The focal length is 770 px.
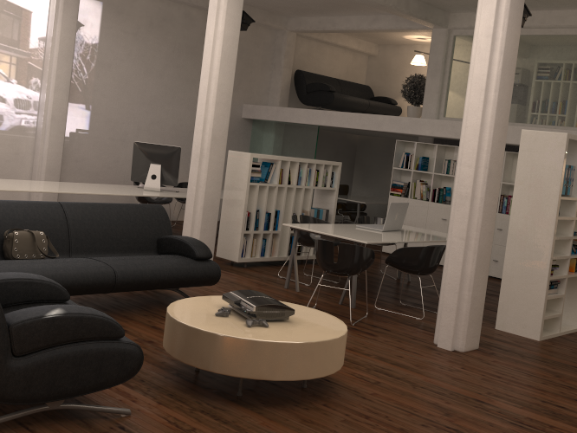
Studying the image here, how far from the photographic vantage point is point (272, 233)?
13.1 meters

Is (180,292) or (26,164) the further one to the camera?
(26,164)

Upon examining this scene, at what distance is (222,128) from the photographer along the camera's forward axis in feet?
39.4

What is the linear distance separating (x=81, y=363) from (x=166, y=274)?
3499 millimetres

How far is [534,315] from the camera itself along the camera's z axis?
10.0 meters

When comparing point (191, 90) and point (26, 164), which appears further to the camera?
point (191, 90)

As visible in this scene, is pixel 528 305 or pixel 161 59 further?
pixel 161 59

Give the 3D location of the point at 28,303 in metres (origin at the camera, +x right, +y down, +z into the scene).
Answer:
(-2.11, 0.70, 6.31)

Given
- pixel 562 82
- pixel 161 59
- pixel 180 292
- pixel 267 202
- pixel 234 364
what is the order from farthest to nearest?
pixel 161 59, pixel 562 82, pixel 267 202, pixel 180 292, pixel 234 364

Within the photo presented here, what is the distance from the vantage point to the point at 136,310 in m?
9.02

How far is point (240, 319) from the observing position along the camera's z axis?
265 inches

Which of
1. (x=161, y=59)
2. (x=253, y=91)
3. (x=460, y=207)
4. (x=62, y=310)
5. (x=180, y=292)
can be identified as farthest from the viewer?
(x=253, y=91)

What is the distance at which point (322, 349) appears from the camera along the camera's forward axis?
6393 millimetres

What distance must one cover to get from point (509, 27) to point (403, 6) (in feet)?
22.0

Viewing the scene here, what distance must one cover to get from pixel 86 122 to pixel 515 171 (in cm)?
883

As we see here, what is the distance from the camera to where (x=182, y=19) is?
17432 millimetres

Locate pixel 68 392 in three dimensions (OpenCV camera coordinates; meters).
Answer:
(-1.52, 1.21, 5.38)

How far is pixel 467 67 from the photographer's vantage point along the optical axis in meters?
16.1

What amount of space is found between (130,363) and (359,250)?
14.8 ft

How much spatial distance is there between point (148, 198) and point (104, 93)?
8.13ft

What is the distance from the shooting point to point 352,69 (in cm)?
2214

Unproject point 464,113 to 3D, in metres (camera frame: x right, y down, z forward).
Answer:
(2.05, -1.19, 8.85)

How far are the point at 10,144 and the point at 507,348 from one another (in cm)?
1023
